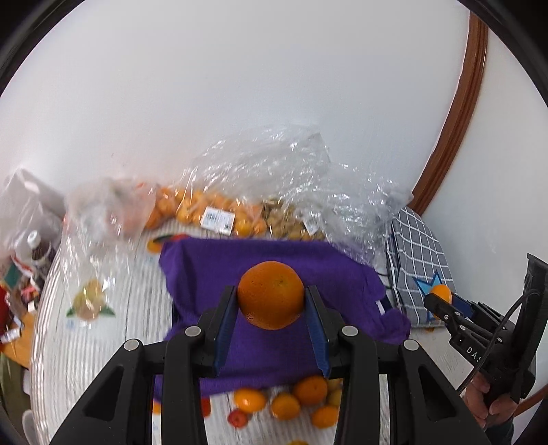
Q1. Guess how far the spot at (181,211) is from the lens. (in cm)
A1. 35.6

Q2. nearer the camera? the spot at (142,227) or the spot at (430,219)
A2. spot at (142,227)

Q3. I want to know how far the spot at (122,222) is from the camera. (in cm)
A3. 25.8

